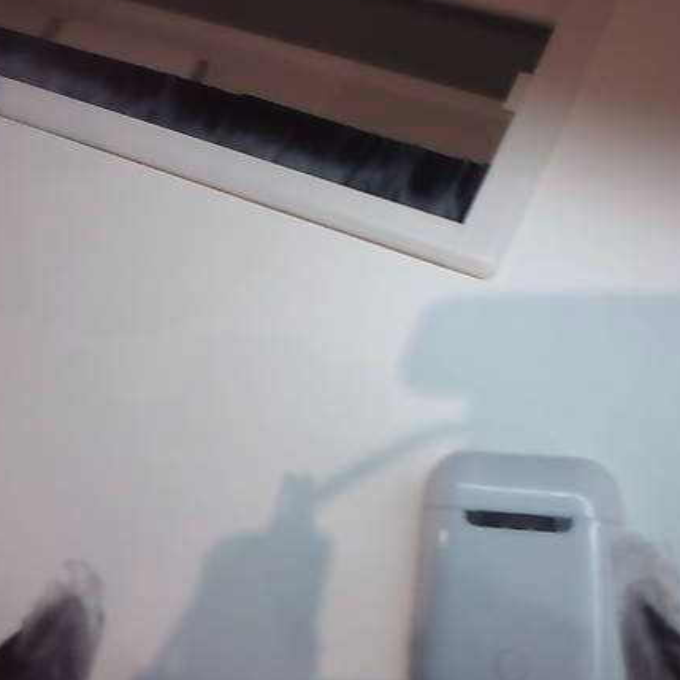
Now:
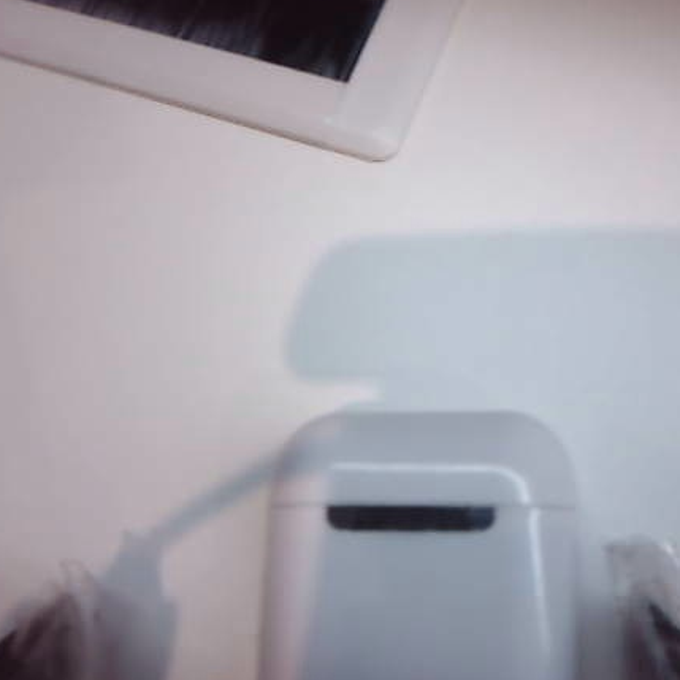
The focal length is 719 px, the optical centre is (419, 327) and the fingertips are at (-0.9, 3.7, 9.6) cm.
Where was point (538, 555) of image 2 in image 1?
[596, 553]
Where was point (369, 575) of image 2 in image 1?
[492, 556]
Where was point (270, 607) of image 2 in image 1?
[424, 575]
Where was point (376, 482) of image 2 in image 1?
[496, 497]
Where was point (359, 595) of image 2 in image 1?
[485, 568]
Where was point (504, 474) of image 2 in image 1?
[577, 497]
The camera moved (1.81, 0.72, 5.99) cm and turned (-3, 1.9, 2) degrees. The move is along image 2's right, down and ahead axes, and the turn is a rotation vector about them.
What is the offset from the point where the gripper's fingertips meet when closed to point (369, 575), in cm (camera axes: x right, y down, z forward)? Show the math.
In image 1: (492, 556)
Lens distortion: small
Without the rotation = (492, 556) rotated by (3, -1.9, -2) degrees = (474, 512)
Disparity in x = 474 - 369 = 105 px
Pixels from centre = 474 - 419 = 55 px
Depth = (focal length · move right - pixels from centre · move ahead) / disparity = (719 · 1.81 - 55 · 5.99) / 105 = (1301.39 - 329.45) / 105 = 971.94 / 105 = 9.3 cm
Right of the camera = (x - centre x) · depth / focal length = (369 - 419) · 9.3 / 719 = -0.6 cm
Down from the camera = (y - centre y) · depth / focal length = (575 - 327) · 9.3 / 719 = 3.2 cm
From the fingertips = (right, down, depth) - fingertips = (-0.6, 3.2, 9.3) - (-0.9, 3.7, 9.6) = (0.3, -0.5, -0.3) cm
Between the fingers? yes
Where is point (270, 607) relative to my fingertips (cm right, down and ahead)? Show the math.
In image 1: (424, 575)
Lens distortion: small
Without the rotation = (424, 575) rotated by (3, -1.9, -2) degrees = (408, 534)
Disparity in x = 408 - 270 = 138 px
Pixels from centre = 408 - 419 = -11 px
Depth = (focal length · move right - pixels from centre · move ahead) / disparity = (719 · 1.81 - (-11) · 5.99) / 138 = (1301.39 - (-65.89)) / 138 = 1367.28 / 138 = 9.9 cm
Right of the camera = (x - centre x) · depth / focal length = (270 - 419) · 9.9 / 719 = -2.1 cm
Down from the camera = (y - centre y) · depth / focal length = (607 - 327) · 9.9 / 719 = 3.9 cm
From the fingertips = (right, down, depth) - fingertips = (-2.1, 3.9, 9.9) - (-0.9, 3.7, 9.6) = (-1.2, 0.2, 0.3) cm
Between the fingers? yes
